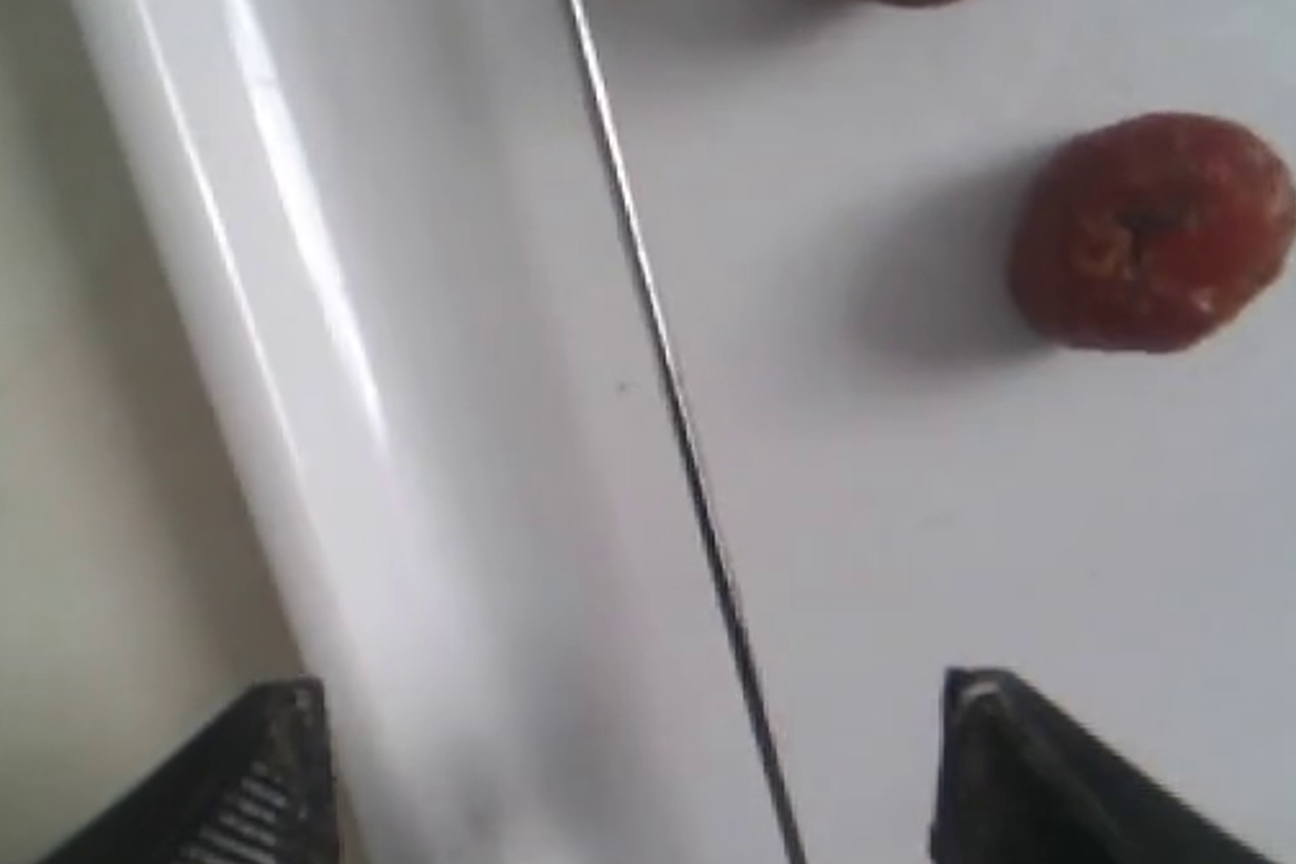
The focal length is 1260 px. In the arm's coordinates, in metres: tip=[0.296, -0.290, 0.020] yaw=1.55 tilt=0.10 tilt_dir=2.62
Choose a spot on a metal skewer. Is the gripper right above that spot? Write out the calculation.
Metal skewer: at (600, 104)
Going straight down, the gripper lands at: (620, 630)
Error right in the image ≈ -0.002 m
Error up in the image ≈ 0.061 m
Image right, in the arm's axes = (cos(yaw), sin(yaw)) = (cos(1.55), sin(1.55)) = (0.021, 1.000)
Image up, in the arm's axes = (-sin(yaw), cos(yaw)) = (-1.000, 0.021)
Move = error right · image right + error up · image up = -0.002 · (0.021, 1.000) + 0.061 · (-1.000, 0.021) = (-0.061, -0.001) m
New position = tip + move = (0.296, -0.290) + (-0.061, -0.001) = (0.235, -0.291) m
Length of the move = √((-0.061)² + (-0.001)²) = 0.061 m
Lined up (within 0.02 m)? 0.061 ≥ 0.02, so no
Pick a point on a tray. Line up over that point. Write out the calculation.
Tray: at (1199, 541)
Going straight down, the gripper lands at: (620, 630)
Error right in the image ≈ 0.069 m
Error up in the image ≈ 0.010 m
Image right, in the arm's axes = (cos(yaw), sin(yaw)) = (cos(1.55), sin(1.55)) = (0.021, 1.000)
Image up, in the arm's axes = (-sin(yaw), cos(yaw)) = (-1.000, 0.021)
Move = error right · image right + error up · image up = 0.069 · (0.021, 1.000) + 0.010 · (-1.000, 0.021) = (-0.009, 0.069) m
New position = tip + move = (0.296, -0.290) + (-0.009, 0.069) = (0.287, -0.221) m
Length of the move = √((-0.009)² + 0.069²) = 0.070 m
Already lined up (within 0.02 m)? 0.070 ≥ 0.02, so no
